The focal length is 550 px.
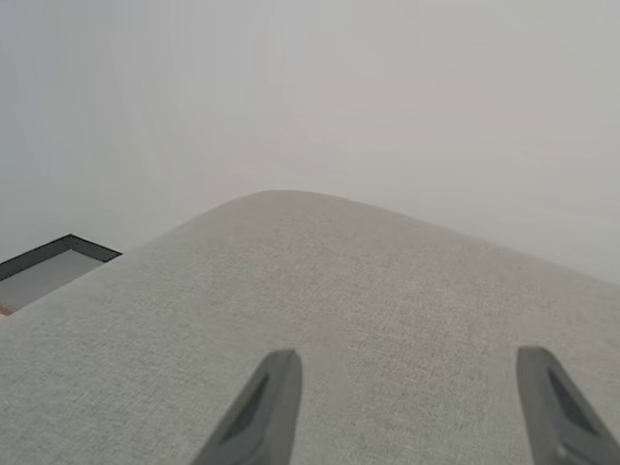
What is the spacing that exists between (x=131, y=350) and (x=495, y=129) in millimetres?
528

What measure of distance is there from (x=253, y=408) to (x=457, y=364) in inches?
9.71

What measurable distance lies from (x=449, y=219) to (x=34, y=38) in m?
0.68

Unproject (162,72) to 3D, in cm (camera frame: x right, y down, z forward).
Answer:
(-21.3, -23.5, 88.6)

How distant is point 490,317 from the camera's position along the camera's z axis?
36.1 cm

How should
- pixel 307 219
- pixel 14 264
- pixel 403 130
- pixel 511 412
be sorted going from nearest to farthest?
pixel 511 412, pixel 307 219, pixel 403 130, pixel 14 264

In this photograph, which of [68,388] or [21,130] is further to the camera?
[21,130]

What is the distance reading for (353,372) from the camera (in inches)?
11.94

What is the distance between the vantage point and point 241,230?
0.47 m

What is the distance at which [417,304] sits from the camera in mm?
370

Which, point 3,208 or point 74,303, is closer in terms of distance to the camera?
point 74,303

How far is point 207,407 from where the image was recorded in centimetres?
27.9

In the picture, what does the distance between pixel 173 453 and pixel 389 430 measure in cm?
10.1

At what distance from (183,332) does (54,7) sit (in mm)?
780

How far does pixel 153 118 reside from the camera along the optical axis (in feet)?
3.04

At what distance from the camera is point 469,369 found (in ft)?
1.01

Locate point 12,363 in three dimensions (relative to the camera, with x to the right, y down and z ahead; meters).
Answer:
(-0.153, 0.069, 0.310)

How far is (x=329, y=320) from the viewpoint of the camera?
1.139ft

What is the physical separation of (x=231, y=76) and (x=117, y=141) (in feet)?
0.86

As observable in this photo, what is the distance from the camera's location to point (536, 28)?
614mm

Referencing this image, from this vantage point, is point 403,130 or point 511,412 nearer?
point 511,412

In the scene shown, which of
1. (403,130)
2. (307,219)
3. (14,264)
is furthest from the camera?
(14,264)

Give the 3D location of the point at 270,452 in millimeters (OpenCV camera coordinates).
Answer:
(-6, 34, 85)
